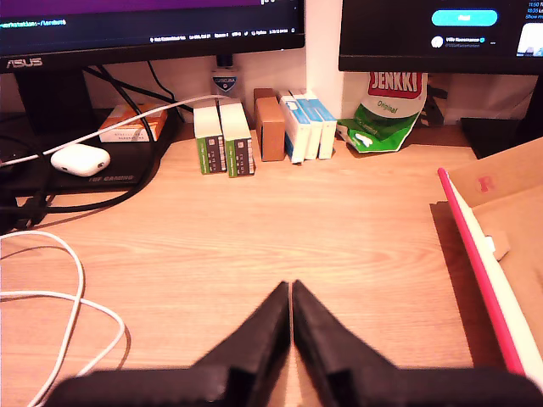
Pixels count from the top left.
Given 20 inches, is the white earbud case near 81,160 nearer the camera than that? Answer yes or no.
yes

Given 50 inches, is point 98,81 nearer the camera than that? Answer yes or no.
yes

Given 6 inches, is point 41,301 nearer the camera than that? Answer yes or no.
no

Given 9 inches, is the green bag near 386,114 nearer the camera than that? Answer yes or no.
no

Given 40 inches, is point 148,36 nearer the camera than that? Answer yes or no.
yes

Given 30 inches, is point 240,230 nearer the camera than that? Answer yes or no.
yes

